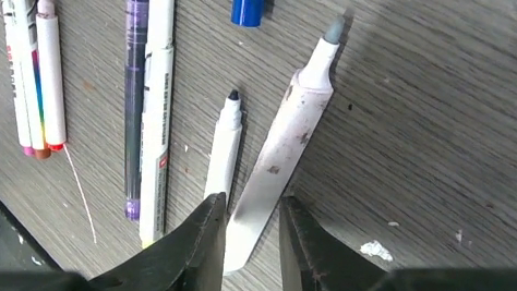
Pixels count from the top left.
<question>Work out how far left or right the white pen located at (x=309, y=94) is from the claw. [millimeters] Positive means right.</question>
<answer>16</answer>
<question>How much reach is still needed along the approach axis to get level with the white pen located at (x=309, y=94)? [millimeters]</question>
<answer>8</answer>
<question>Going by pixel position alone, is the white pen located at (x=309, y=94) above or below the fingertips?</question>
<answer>above</answer>
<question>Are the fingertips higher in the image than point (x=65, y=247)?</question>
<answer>yes</answer>
